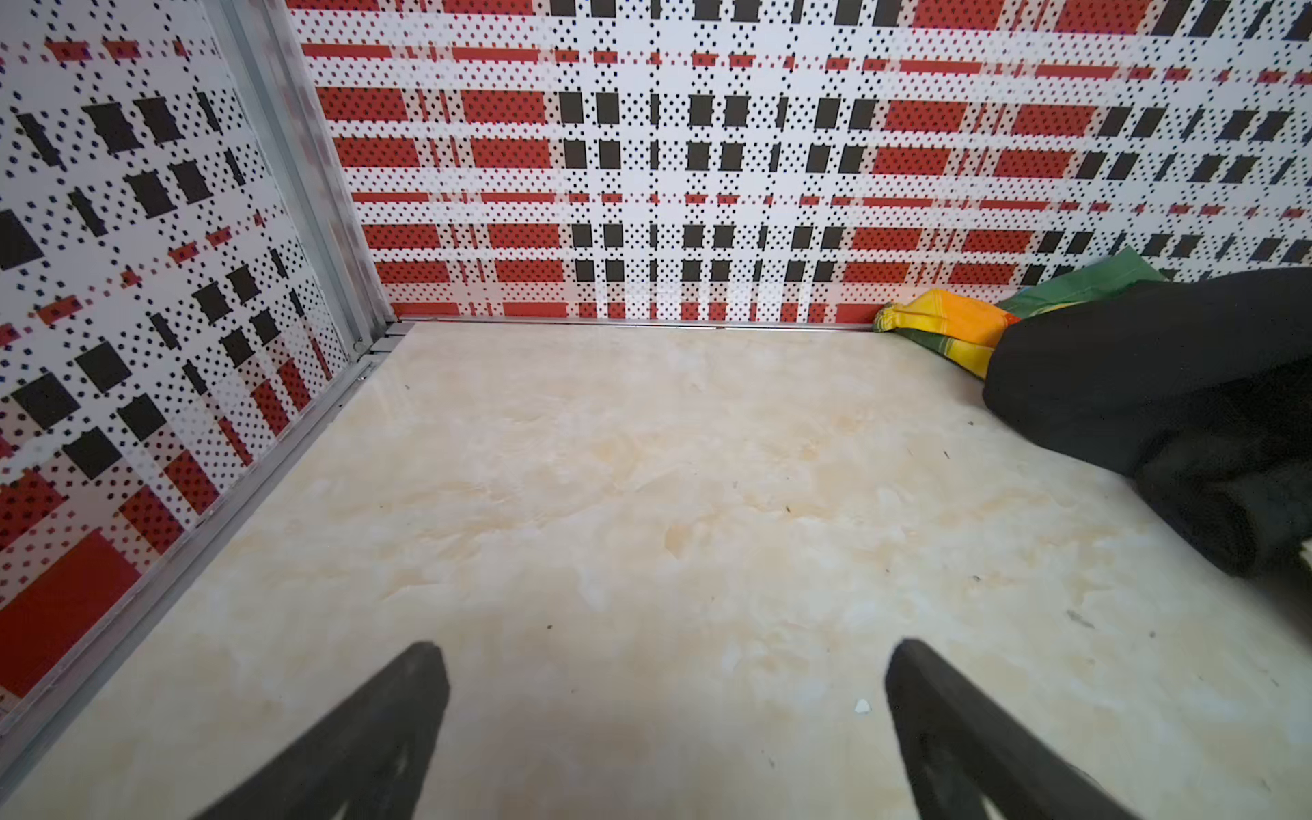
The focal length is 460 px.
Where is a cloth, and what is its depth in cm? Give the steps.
Pixel: (967, 322)
Edges: (933, 348), (957, 294)
Span in pixels = √((957 - 933)² + (348 - 294)²) = 59 px
Real span ≈ 5.5 cm
Distance from the camera = focal length · real span / span in pixels = 460 · 5.5 / 59 = 42.9 cm
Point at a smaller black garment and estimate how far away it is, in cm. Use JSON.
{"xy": [1159, 383], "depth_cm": 29.2}
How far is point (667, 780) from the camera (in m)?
0.175
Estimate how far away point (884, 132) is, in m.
0.409
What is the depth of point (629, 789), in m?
0.173
